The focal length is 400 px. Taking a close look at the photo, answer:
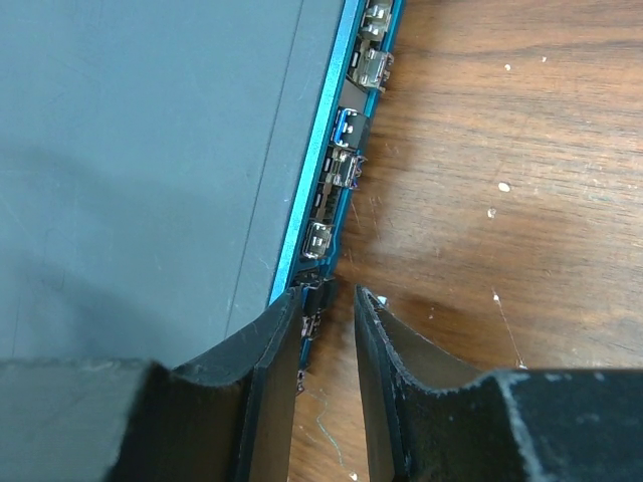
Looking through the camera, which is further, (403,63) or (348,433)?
(348,433)

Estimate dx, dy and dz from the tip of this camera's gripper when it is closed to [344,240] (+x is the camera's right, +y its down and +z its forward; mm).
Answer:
(8, -21, 28)

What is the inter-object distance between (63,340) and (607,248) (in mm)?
255

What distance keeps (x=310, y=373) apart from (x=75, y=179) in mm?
151

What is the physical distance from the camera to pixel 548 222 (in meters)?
0.141

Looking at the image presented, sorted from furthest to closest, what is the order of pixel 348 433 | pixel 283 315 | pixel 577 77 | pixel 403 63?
pixel 348 433
pixel 403 63
pixel 577 77
pixel 283 315

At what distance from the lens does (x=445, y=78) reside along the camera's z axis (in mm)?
154

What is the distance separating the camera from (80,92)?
7.41 inches

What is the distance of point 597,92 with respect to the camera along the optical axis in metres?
0.132

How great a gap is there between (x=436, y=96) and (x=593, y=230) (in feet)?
0.248

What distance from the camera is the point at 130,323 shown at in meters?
0.185

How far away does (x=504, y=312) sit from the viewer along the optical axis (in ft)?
0.492

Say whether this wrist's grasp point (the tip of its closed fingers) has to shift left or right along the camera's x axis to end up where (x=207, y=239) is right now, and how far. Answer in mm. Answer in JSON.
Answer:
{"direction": "left", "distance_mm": 48}

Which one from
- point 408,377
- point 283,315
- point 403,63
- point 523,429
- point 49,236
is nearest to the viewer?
point 523,429

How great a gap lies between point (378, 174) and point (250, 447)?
12.8 centimetres

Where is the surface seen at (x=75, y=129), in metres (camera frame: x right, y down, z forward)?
(-0.125, -0.058, 0.192)

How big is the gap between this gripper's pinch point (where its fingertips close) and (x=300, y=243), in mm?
22

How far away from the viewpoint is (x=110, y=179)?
0.184m

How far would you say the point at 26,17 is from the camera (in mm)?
203

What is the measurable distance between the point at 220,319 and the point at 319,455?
8.8 cm

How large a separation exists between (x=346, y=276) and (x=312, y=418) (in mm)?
73

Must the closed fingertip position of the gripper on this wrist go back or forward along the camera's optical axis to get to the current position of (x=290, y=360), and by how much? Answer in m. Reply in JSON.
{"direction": "back", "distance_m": 0.037}

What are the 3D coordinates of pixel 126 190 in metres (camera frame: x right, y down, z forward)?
(-0.093, -0.026, 0.179)

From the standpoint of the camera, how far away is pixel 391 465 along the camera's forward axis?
0.227 ft

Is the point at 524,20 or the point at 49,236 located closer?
the point at 524,20

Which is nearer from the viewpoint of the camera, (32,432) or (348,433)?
(32,432)

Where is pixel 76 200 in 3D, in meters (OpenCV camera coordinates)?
(-0.127, -0.024, 0.196)
